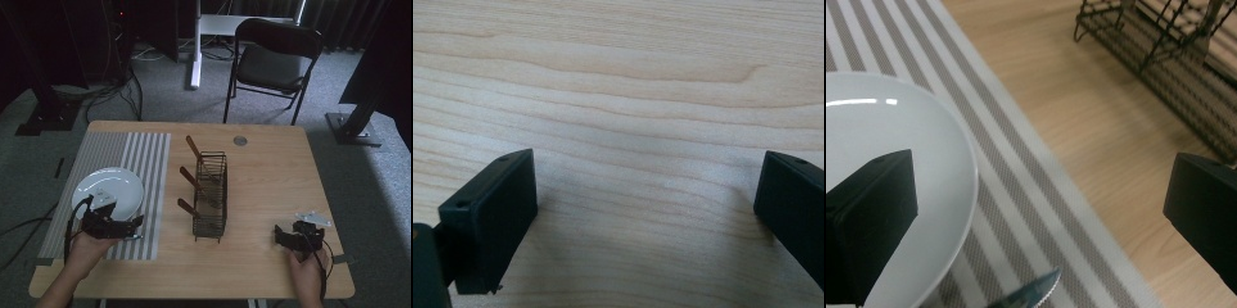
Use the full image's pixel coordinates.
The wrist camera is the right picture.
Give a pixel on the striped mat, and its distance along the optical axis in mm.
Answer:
(1025, 193), 205 mm

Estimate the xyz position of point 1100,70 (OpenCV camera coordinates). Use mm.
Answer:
(71, -87, 293)

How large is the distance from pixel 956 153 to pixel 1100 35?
219mm

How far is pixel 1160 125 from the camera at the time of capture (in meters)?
0.263

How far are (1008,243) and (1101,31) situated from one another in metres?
0.259

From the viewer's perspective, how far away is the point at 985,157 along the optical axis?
0.709 feet

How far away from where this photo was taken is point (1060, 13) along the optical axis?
341 millimetres

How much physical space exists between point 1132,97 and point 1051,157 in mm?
114

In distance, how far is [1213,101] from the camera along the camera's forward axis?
0.284m

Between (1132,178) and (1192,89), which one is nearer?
(1132,178)

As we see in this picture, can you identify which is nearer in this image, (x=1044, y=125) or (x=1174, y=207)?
(x=1174, y=207)

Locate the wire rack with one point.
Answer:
[1192, 70]

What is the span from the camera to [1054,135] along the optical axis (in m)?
0.238

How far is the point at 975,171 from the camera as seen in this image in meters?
0.186

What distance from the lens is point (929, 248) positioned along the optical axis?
16.6 cm

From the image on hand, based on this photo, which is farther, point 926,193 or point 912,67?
point 912,67

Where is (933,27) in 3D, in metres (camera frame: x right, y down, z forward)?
(-0.106, -0.137, 0.293)

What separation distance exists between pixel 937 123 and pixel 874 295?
0.398 ft

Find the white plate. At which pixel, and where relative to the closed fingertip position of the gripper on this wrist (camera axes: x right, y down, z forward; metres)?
(839,148), offset (-0.146, -0.011, 0.083)

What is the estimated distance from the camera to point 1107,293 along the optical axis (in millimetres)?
176
